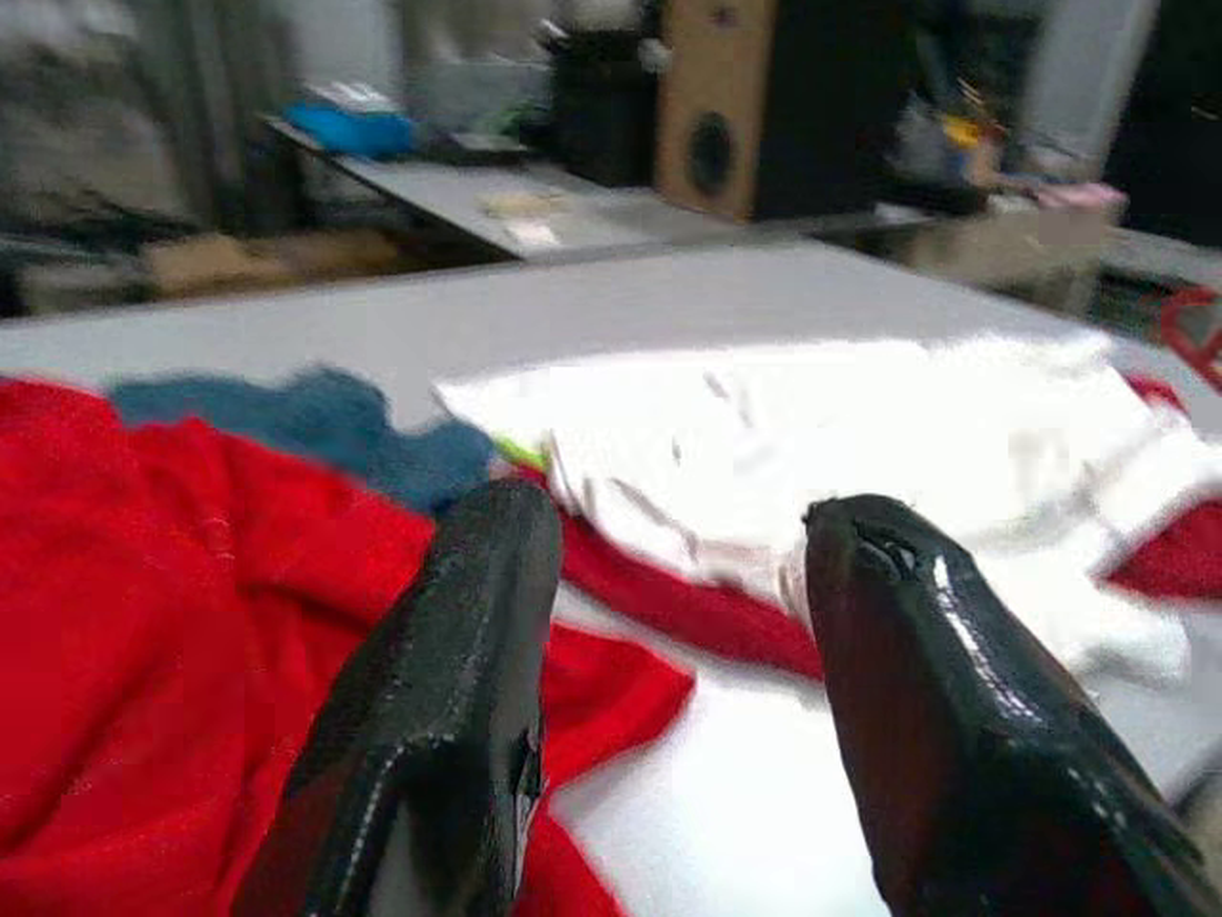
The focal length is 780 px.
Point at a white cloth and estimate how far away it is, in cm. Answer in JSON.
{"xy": [694, 453], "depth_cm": 45.8}
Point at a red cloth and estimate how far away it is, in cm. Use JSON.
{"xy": [193, 574], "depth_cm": 20.8}
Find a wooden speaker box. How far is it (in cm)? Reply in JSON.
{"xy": [783, 90], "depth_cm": 95.9}
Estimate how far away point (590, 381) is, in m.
0.547
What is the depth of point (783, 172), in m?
1.018
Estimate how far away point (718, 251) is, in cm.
86.9
